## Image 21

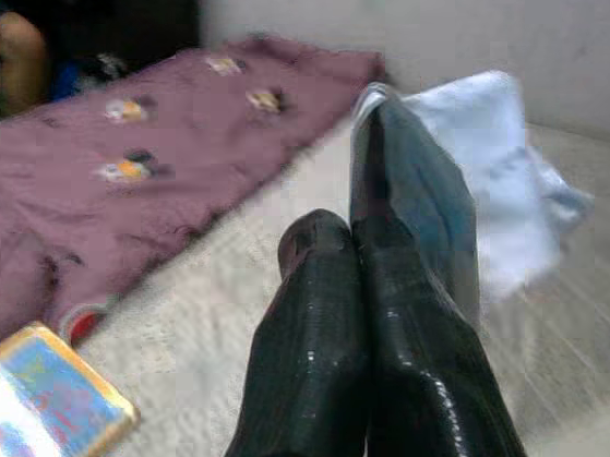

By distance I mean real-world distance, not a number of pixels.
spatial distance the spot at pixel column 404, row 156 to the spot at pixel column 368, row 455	70mm.
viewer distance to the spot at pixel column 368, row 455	65mm.
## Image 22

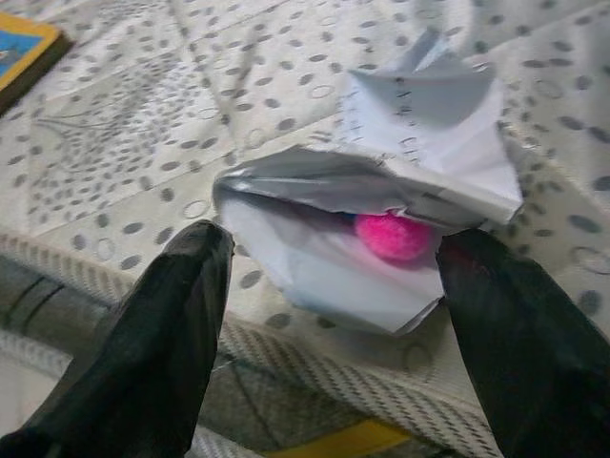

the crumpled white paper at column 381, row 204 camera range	103mm.
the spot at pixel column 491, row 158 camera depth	104mm.
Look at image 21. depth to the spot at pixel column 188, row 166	904mm.
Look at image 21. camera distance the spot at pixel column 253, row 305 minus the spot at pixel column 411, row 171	523mm.
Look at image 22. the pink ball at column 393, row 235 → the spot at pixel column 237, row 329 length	57mm.
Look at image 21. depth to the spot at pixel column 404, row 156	110mm.
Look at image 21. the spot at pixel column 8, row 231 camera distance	706mm.
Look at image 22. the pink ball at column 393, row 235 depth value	104mm.
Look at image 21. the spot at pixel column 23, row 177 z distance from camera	850mm.
